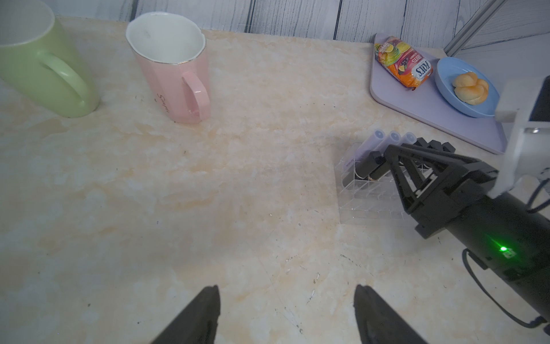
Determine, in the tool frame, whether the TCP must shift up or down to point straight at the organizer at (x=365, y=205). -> down
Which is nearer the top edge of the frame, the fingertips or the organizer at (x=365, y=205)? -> the organizer at (x=365, y=205)
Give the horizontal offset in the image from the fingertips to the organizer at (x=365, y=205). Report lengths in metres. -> right by 0.14
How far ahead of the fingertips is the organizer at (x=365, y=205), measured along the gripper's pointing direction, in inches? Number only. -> 8
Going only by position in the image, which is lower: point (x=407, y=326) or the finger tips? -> point (x=407, y=326)
